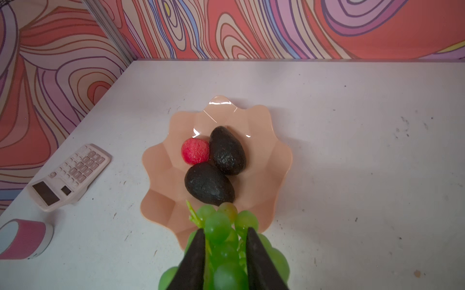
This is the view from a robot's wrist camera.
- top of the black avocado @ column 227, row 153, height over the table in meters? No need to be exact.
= 0.06
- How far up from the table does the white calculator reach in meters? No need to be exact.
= 0.04
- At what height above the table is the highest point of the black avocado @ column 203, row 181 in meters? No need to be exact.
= 0.06
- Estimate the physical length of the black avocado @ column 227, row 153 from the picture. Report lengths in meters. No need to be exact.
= 0.08
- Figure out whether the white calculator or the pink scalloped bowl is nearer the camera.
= pink scalloped bowl
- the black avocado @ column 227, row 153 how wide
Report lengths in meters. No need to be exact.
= 0.06
